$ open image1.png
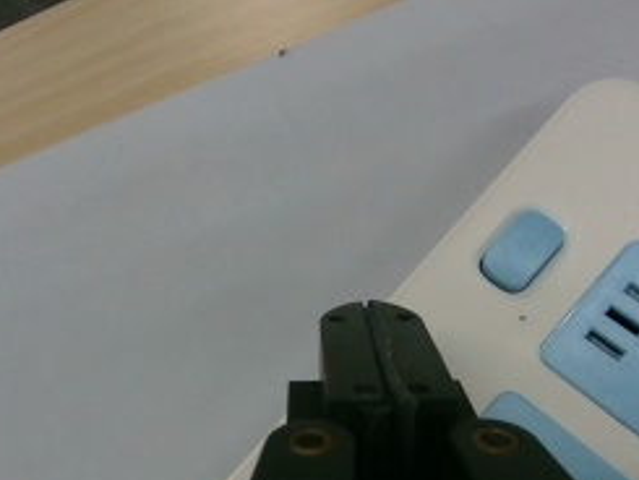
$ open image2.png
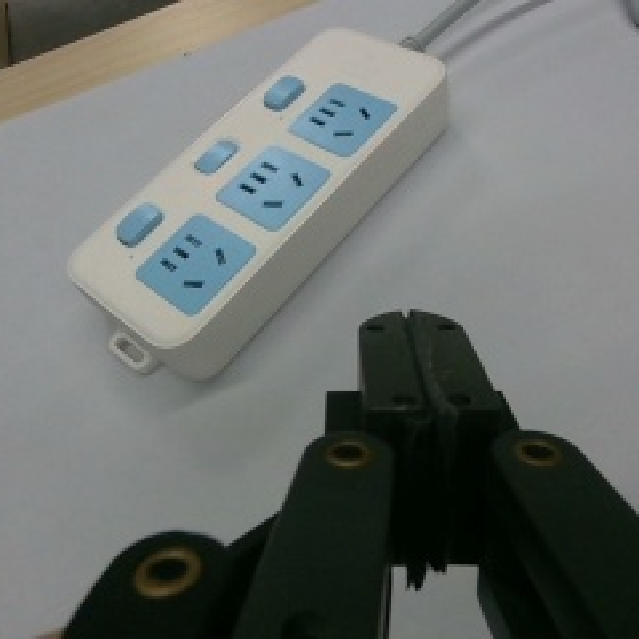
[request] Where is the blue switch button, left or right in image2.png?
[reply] left
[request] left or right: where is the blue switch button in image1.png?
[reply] right
